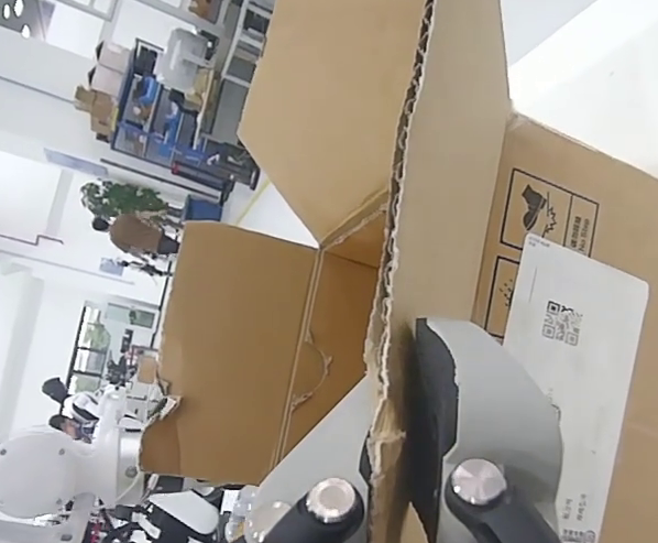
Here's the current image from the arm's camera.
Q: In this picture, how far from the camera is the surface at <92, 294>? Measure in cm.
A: 743
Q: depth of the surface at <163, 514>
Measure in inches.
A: 91
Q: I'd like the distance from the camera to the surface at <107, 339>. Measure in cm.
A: 728
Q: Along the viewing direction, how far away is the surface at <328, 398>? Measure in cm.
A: 46
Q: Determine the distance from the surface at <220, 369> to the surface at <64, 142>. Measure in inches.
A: 251
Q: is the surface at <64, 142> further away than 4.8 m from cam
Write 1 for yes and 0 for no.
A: 1
